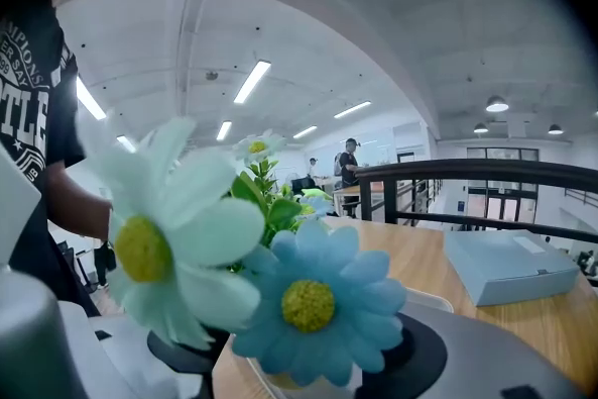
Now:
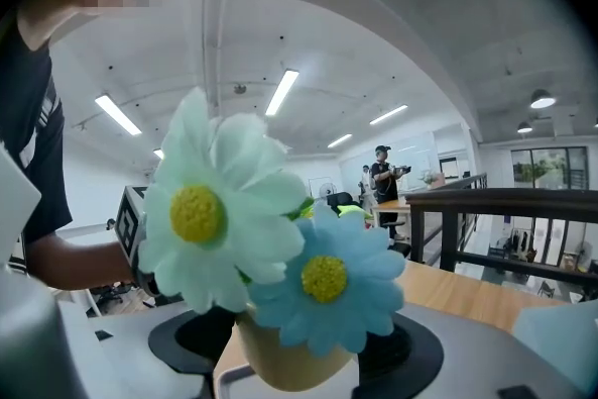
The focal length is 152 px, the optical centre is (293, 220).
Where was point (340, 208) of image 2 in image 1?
[304, 191]
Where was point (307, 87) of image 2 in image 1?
[277, 78]
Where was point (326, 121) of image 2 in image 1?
[293, 112]
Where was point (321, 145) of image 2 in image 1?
[287, 136]
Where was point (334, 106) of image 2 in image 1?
[301, 98]
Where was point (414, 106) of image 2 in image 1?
[377, 103]
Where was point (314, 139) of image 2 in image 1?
[280, 129]
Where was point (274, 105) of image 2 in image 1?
[243, 94]
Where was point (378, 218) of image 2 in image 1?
[341, 200]
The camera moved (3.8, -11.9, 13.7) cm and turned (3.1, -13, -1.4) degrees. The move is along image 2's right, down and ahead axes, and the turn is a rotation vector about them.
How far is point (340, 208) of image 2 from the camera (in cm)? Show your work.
In image 1: (304, 191)
Lens distortion: small
Without the rotation = (304, 191) rotated by (-3.1, 13, 1.4) degrees = (340, 199)
Parallax in y = 199 - 208 = -9 px, too small to triangulate
Estimated depth: about 169.4 cm
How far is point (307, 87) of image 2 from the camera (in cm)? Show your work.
In image 1: (277, 78)
Lens distortion: too large to triangulate
Estimated depth: about 306.2 cm
